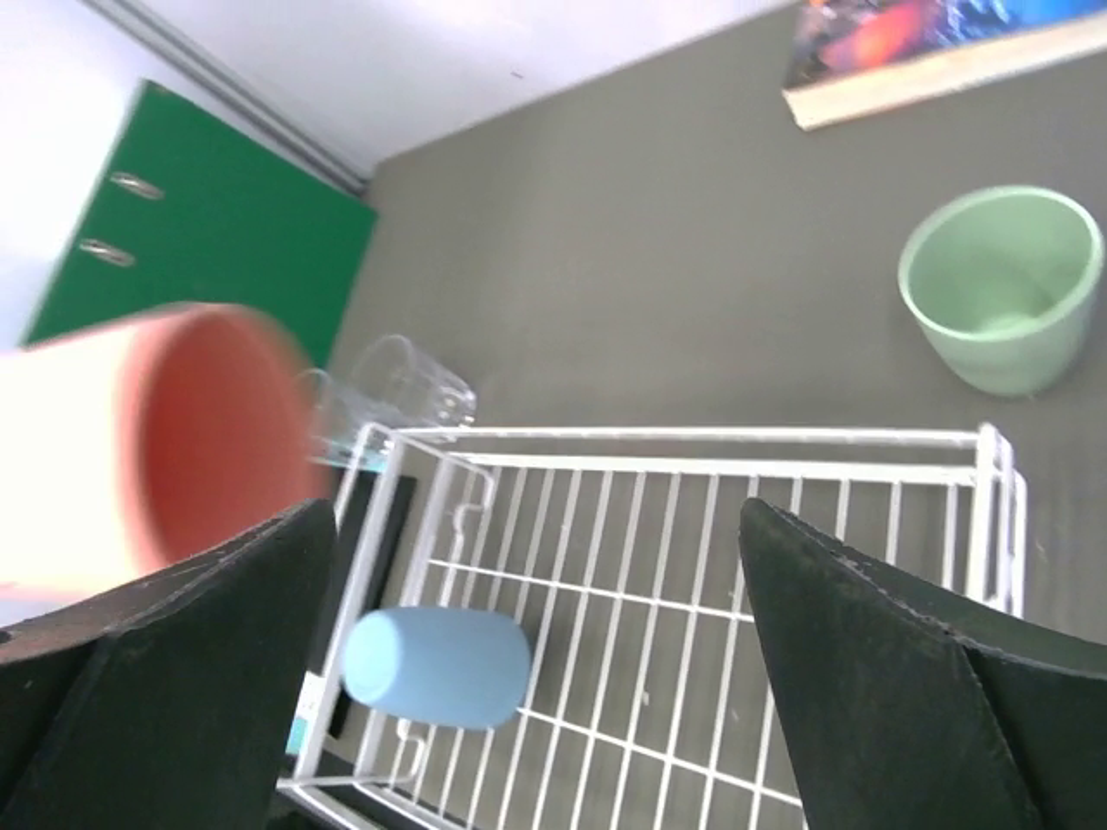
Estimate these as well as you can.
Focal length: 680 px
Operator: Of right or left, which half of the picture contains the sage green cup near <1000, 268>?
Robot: right
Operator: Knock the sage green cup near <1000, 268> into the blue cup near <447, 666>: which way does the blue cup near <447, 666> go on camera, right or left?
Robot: left
